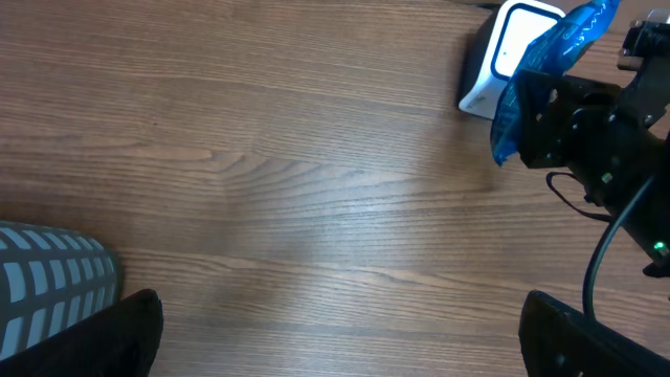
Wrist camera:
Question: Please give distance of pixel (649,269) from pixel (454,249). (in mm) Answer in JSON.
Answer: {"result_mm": 214}

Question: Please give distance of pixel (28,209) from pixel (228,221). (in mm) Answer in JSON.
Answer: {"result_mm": 221}

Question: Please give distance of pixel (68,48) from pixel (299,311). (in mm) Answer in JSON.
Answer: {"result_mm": 421}

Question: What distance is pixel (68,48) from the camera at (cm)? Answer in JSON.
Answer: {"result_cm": 40.4}

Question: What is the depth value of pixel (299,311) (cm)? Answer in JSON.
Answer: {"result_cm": 40.6}

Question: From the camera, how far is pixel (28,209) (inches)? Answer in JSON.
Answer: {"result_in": 15.0}

